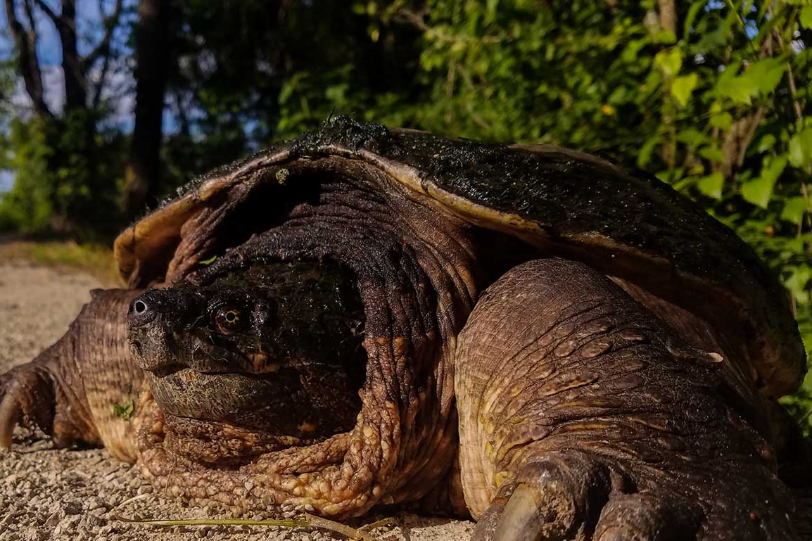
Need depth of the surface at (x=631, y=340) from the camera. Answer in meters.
0.324m

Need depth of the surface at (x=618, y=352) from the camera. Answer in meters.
0.323m

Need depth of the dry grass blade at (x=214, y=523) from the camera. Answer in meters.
0.369m

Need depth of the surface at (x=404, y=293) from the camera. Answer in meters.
0.384m

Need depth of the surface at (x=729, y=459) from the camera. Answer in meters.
0.297m

